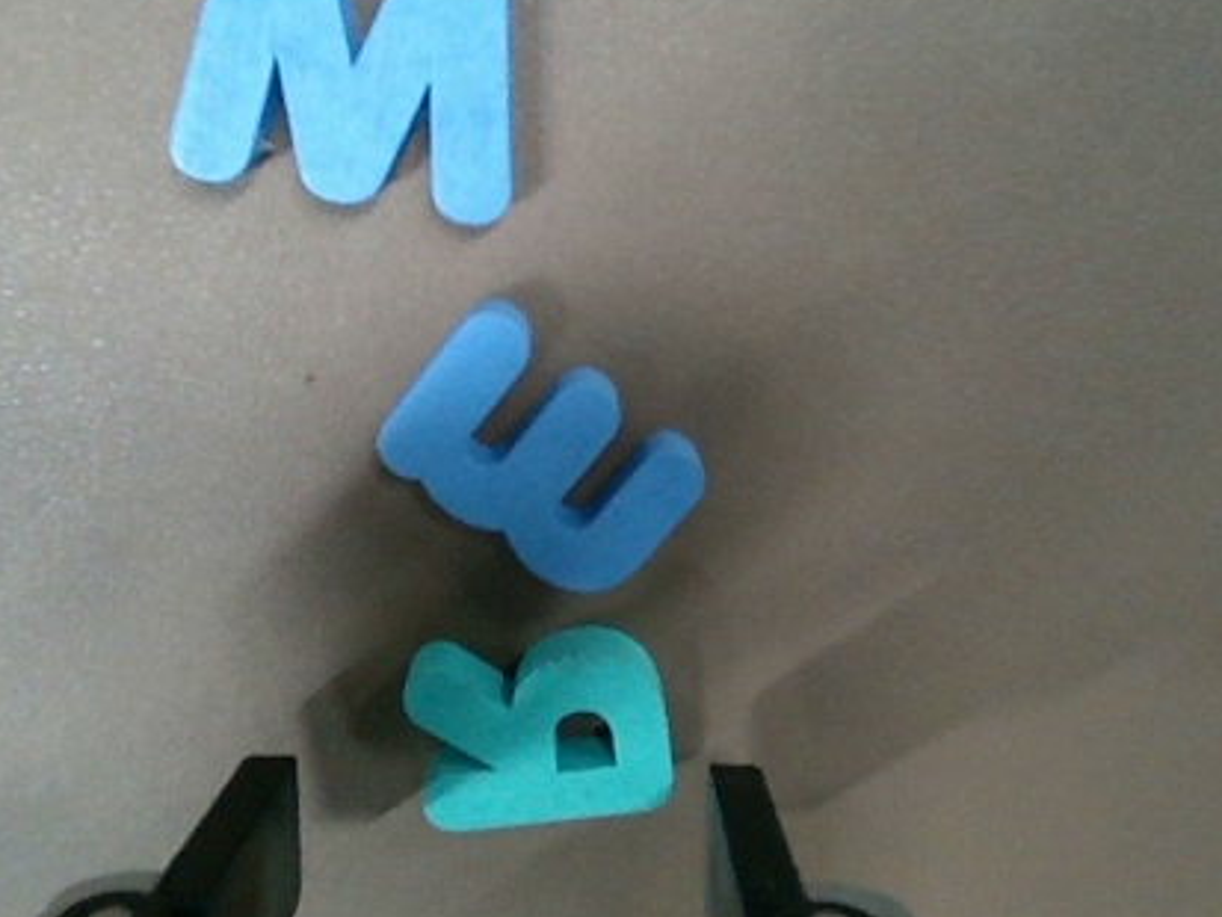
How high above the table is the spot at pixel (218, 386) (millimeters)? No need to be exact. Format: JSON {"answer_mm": 0}
